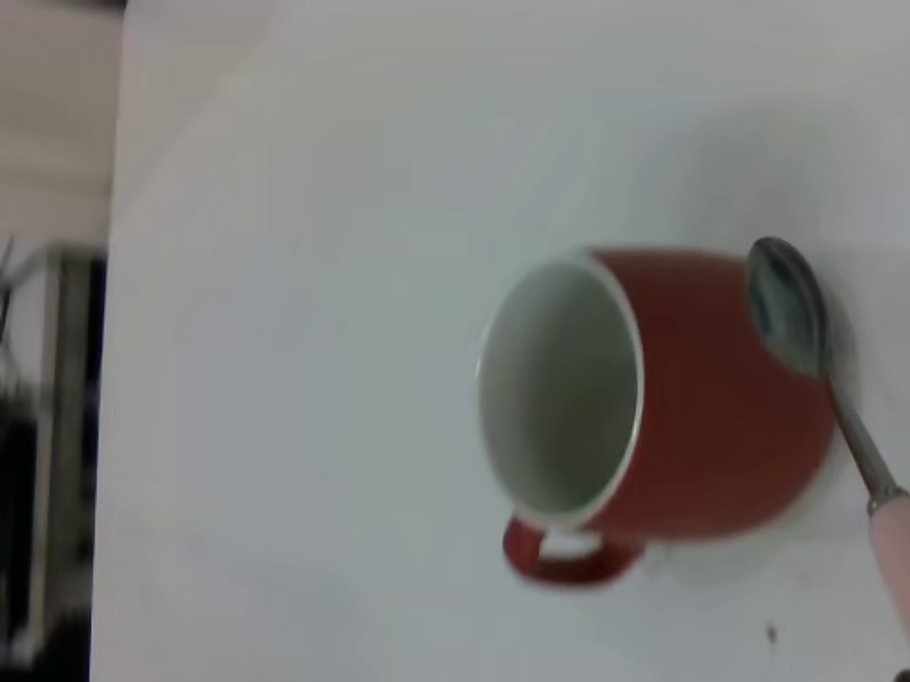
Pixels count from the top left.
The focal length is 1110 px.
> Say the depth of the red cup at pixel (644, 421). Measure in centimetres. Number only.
29
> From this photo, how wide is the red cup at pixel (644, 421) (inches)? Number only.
4
